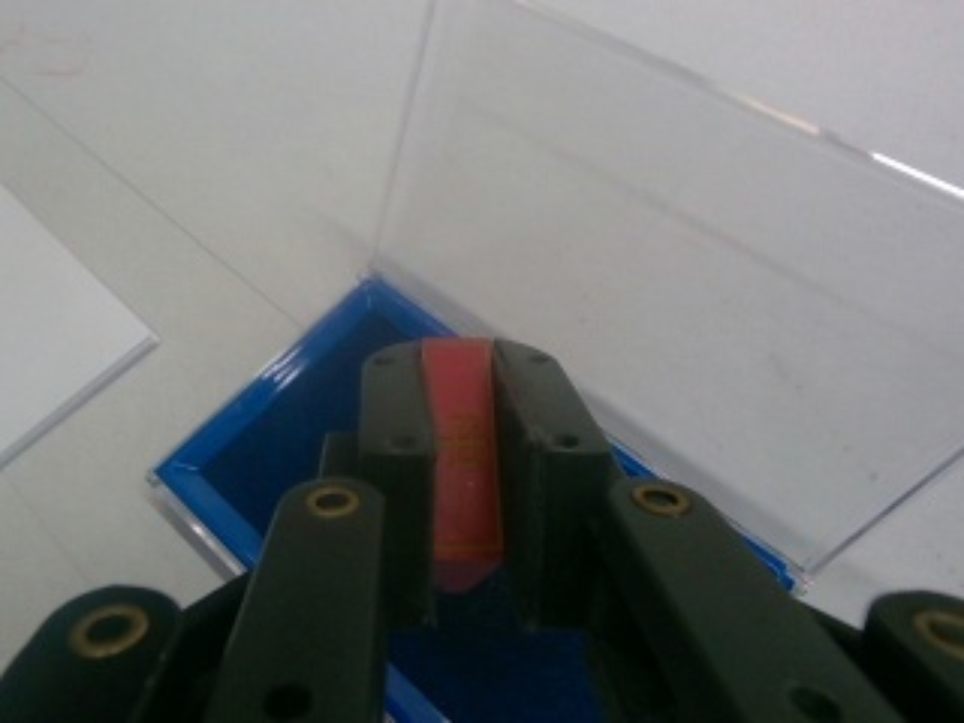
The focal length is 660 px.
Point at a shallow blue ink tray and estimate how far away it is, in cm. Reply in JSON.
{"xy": [254, 438], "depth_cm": 16.9}
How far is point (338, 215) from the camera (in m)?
0.228
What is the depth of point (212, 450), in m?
0.167
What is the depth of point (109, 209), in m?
0.235
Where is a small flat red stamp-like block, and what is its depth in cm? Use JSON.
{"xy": [465, 459], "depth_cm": 9.6}
